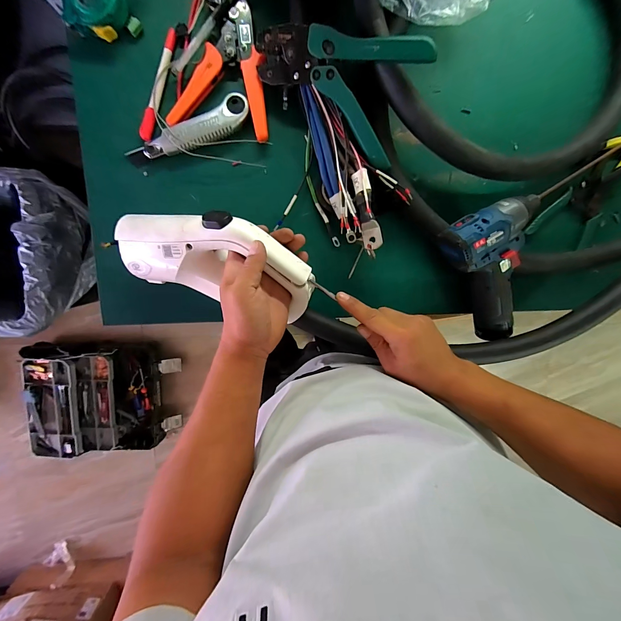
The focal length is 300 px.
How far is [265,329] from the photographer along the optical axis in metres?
0.306

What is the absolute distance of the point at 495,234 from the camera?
0.364 m

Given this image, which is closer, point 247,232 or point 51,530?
point 247,232

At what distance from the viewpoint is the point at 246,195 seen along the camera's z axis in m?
0.431

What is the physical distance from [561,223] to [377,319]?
1.218ft

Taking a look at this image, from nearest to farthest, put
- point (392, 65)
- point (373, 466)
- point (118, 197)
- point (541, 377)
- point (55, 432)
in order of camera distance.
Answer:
point (373, 466) → point (392, 65) → point (118, 197) → point (55, 432) → point (541, 377)

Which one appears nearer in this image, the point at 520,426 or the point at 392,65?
the point at 520,426

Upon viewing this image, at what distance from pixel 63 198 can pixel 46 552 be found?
61.24 inches

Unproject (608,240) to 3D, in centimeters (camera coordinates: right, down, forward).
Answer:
(45.4, -10.7, 45.7)

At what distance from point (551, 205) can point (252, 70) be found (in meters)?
0.458

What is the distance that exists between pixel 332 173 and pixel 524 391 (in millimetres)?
337

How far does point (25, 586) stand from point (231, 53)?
205.1cm

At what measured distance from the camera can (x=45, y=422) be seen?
1.117m

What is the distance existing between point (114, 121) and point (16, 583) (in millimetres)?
1916

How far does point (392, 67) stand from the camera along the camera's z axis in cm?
35.4

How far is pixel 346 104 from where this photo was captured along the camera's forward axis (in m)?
0.368

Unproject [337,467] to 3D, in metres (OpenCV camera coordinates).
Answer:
(0.022, 0.129, 0.247)

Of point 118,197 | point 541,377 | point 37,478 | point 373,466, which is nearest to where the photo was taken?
point 373,466

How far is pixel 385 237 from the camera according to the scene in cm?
43.0

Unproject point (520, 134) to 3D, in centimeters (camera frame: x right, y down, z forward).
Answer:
(30.7, -25.7, 43.9)

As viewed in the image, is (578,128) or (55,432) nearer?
(578,128)

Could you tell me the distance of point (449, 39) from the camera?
40.3 centimetres

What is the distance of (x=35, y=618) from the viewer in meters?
1.164
